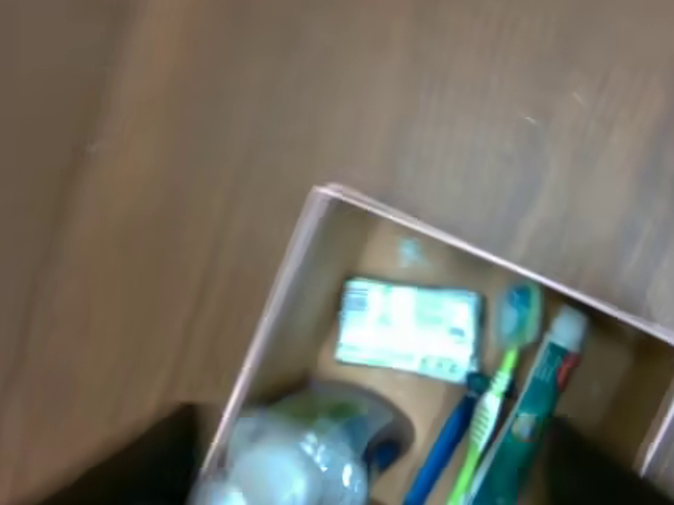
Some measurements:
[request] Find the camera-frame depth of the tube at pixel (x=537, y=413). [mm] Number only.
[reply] 295
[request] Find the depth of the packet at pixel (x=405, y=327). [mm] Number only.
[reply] 315
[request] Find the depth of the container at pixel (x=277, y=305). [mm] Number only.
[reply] 271
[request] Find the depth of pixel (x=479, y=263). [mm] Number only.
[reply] 326
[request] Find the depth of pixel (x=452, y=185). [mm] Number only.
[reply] 336
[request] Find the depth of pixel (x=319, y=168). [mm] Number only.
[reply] 373
